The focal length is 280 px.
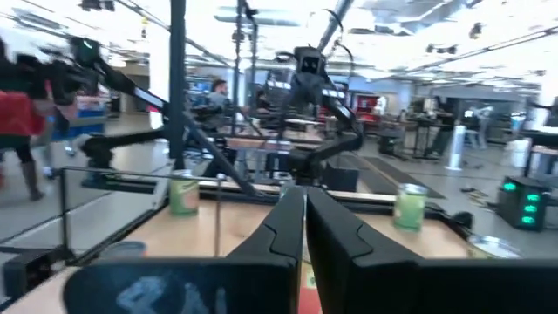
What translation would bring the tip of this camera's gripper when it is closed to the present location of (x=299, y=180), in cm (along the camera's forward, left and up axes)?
(66.8, -4.6, -5.2)

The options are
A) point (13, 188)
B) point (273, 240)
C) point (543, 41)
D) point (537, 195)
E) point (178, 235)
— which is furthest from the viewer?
point (543, 41)

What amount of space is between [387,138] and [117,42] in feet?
16.307

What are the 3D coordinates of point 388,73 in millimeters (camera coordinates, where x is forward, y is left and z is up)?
(5034, -1962, 1439)

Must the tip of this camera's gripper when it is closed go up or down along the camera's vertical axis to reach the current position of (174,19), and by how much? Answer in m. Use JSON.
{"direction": "up", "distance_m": 0.364}

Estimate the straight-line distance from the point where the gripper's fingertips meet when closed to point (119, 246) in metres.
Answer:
0.457

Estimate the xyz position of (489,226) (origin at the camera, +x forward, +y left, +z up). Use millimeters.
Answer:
(2865, -2159, -738)

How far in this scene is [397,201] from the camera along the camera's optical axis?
0.682m

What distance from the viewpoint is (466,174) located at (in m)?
4.791

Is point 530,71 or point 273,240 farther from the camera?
point 530,71

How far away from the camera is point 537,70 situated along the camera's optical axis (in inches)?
175.92

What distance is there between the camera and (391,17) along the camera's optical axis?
448.2 centimetres

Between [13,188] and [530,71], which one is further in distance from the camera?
[530,71]

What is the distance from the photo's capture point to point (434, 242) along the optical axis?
2.015 ft

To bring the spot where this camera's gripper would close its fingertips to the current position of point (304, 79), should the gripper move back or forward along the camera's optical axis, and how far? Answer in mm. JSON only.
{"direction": "forward", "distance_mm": 514}

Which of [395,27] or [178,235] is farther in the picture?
[395,27]

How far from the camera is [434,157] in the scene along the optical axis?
17.293ft

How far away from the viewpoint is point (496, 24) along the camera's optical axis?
440.3cm

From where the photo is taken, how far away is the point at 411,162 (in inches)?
214.19

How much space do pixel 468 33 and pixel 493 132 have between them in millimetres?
1718

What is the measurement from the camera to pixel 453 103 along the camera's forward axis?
4.982 m

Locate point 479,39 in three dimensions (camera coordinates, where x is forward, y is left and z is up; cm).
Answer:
(454.9, -326.0, 186.1)

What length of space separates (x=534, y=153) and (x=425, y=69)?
7.558ft

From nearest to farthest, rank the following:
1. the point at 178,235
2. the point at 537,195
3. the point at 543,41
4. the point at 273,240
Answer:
1. the point at 273,240
2. the point at 178,235
3. the point at 537,195
4. the point at 543,41

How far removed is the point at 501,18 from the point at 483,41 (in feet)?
1.187

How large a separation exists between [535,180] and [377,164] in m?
2.424

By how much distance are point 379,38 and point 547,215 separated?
3409 millimetres
